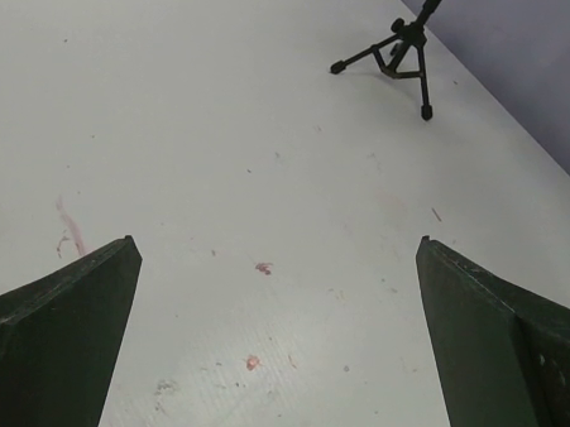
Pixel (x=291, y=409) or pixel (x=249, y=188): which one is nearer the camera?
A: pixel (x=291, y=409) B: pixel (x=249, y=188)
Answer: A
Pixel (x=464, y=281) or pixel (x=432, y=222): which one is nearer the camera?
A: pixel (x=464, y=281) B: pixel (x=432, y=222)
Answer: A
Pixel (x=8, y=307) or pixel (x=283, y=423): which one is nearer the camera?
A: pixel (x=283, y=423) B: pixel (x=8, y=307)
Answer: B
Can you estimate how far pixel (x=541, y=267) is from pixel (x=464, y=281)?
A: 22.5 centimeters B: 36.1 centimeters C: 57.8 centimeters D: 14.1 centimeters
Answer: C
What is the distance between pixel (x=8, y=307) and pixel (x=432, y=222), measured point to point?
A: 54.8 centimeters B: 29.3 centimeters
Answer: A
